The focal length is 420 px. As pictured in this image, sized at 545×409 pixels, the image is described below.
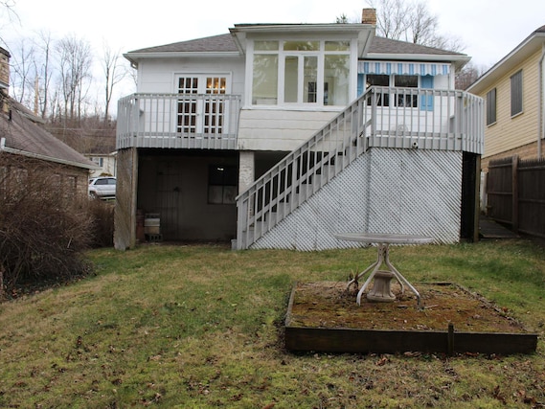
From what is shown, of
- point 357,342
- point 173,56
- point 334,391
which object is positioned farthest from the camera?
point 173,56

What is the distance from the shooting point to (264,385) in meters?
3.32

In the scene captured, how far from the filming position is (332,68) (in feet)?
35.0

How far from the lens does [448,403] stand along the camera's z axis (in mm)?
3010

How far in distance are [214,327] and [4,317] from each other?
2896mm

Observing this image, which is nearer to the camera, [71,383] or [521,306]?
[71,383]

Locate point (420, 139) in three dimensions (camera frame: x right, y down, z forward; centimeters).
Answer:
(323, -143, 915)

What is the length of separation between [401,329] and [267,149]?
6935 millimetres

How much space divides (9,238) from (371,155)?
691cm

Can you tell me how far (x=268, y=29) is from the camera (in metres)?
10.4

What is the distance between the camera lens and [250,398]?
10.2ft

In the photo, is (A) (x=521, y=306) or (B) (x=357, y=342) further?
(A) (x=521, y=306)

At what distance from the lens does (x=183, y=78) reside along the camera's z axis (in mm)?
12945

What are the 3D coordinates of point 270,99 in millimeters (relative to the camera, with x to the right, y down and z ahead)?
(-47, -2693, 10753)

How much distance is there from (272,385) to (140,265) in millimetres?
5741

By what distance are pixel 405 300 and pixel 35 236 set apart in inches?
235

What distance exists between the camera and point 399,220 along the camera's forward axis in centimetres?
914

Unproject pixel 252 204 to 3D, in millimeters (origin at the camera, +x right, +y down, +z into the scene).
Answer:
(-497, -1, 10451)

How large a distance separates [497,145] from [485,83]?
2.76 metres

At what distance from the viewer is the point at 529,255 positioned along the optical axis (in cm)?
813

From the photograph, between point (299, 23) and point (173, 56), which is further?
point (173, 56)

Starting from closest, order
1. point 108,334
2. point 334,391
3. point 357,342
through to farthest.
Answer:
1. point 334,391
2. point 357,342
3. point 108,334

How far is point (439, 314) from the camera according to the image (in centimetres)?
450
